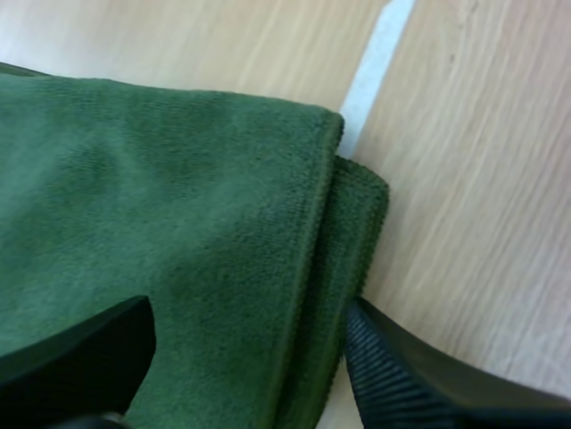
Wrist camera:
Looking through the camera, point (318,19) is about 16 centimeters away.
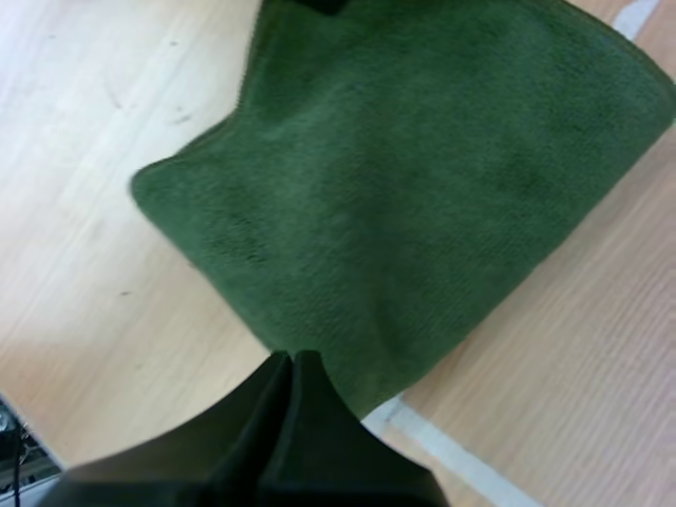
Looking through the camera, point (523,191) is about 17 centimeters away.
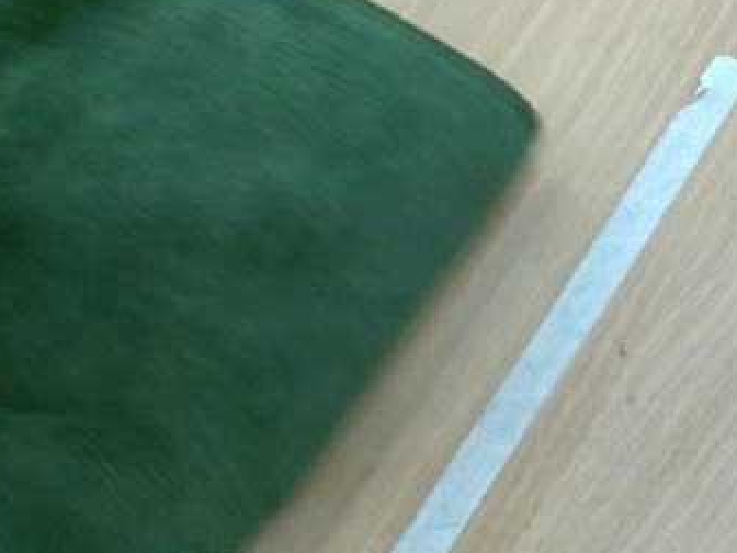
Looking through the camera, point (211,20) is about 25 centimeters away.
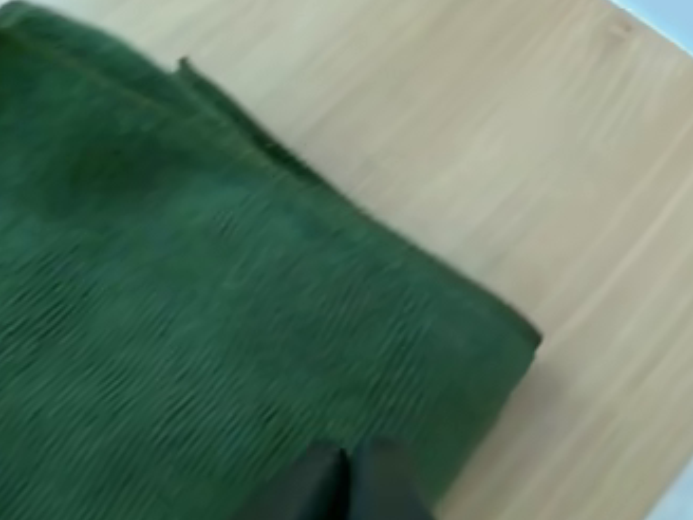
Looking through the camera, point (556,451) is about 23 centimeters away.
